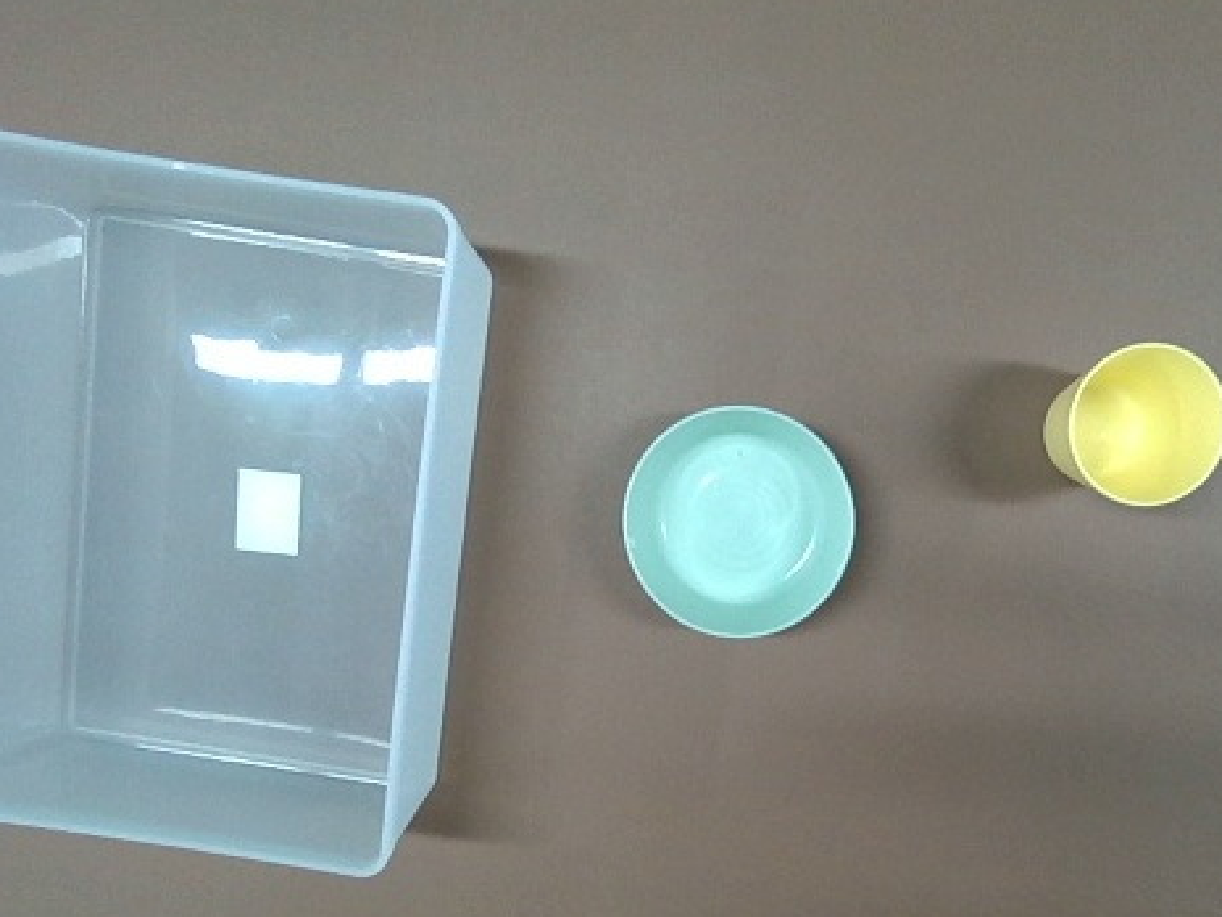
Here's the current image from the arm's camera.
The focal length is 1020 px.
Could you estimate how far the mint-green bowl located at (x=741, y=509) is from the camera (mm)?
Approx. 569 millimeters.
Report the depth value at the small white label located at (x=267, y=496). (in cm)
Approx. 57.0 centimeters.
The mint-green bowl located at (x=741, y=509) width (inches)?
Approx. 4.7 inches.
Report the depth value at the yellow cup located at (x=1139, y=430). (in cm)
Approx. 55.4 centimeters.
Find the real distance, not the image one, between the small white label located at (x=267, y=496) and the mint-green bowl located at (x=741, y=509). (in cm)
Approx. 26.6 centimeters.
